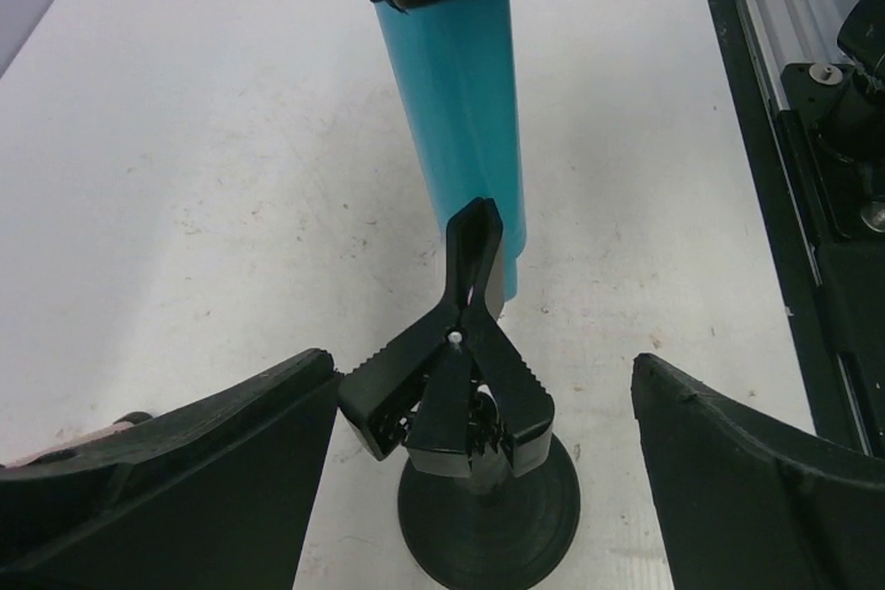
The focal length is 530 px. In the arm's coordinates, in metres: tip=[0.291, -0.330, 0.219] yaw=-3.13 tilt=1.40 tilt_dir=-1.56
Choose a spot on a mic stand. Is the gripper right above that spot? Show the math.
Mic stand: pixel (488, 516)
Going straight down, the gripper lands at: (481, 361)
Offset right in the image ≈ -0.005 m
Offset up in the image ≈ -0.015 m
Image right, in the arm's axes = (cos(yaw), sin(yaw)) = (cos(-3.13), sin(-3.13)) = (-1.000, -0.012)
Image up, in the arm's axes = (-sin(yaw), cos(yaw)) = (0.012, -1.000)
Move = offset right * image right + offset up * image up = -0.005 * (-1.000, -0.012) + (-0.015) * (0.012, -1.000) = (0.005, 0.015) m
Target = tip + move = (0.291, -0.330) + (0.005, 0.015) = (0.296, -0.315) m
Length of the move = sqrt(0.005^2 + 0.015^2) = 0.016 m
Lined up (within 0.02 m)? 0.016 < 0.02, so yes
